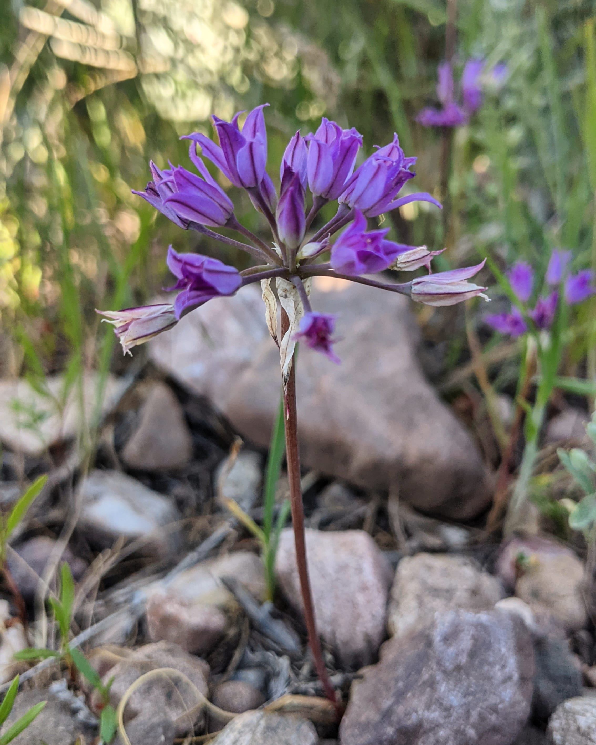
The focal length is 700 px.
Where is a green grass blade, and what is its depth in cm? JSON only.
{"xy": [273, 469], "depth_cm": 17.2}
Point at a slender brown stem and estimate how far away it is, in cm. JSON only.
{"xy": [299, 524], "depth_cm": 14.3}
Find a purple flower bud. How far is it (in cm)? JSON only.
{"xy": [382, 182], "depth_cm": 12.7}
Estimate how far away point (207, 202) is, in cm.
13.1
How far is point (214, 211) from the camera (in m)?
0.132
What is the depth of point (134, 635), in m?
0.181
